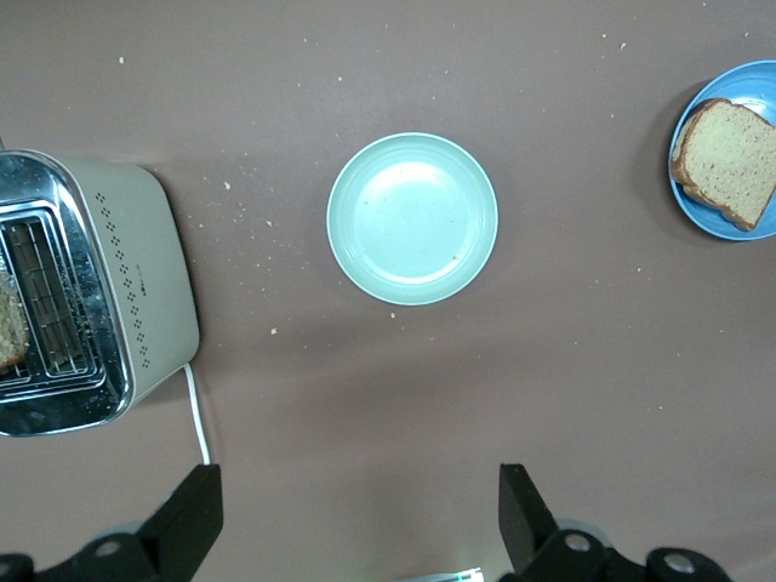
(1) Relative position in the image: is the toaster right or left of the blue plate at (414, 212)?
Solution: Left
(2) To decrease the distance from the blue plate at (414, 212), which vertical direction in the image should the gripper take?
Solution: Up
